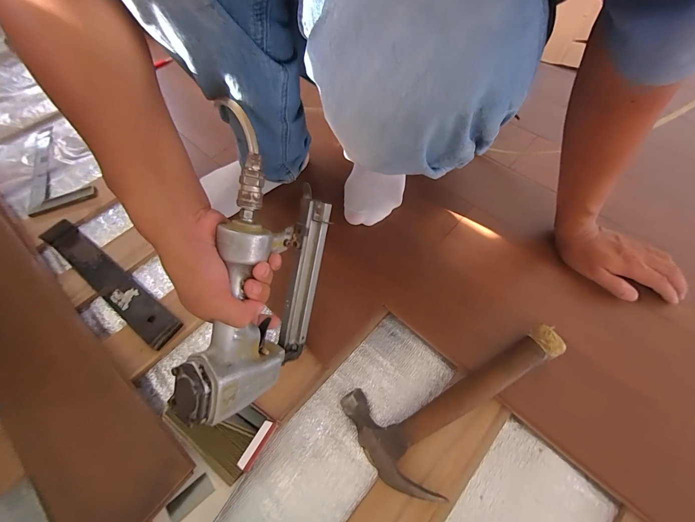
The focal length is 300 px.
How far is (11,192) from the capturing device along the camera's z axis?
1.930ft

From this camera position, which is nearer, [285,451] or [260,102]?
[260,102]

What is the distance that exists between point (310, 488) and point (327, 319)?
242mm

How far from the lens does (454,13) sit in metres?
0.139

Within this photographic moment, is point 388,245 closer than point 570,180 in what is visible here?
No

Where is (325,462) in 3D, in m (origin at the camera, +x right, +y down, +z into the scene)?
(-0.026, 0.248, 0.374)

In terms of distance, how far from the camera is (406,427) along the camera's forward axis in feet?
1.204

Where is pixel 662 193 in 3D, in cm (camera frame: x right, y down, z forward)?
(111.3, -24.0, 107.0)

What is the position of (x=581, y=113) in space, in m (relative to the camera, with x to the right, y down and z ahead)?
(0.274, -0.173, 0.355)

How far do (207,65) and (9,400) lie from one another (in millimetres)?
470

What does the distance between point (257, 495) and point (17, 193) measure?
70.4cm

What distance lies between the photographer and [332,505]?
35.4 centimetres

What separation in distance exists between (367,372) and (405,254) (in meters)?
0.216

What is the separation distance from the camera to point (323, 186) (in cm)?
61.4

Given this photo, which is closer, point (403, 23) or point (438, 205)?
point (403, 23)

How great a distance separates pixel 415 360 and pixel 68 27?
1.571 feet

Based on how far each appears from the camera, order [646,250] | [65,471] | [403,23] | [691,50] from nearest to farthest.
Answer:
[403,23] < [691,50] < [65,471] < [646,250]

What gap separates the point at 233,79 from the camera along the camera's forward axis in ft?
0.886

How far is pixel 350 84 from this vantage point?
0.162m

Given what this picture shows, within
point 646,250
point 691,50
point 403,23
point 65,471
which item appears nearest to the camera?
point 403,23

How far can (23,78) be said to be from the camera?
0.781 metres

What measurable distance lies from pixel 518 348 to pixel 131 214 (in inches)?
17.62

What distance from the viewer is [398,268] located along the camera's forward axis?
54.2 centimetres
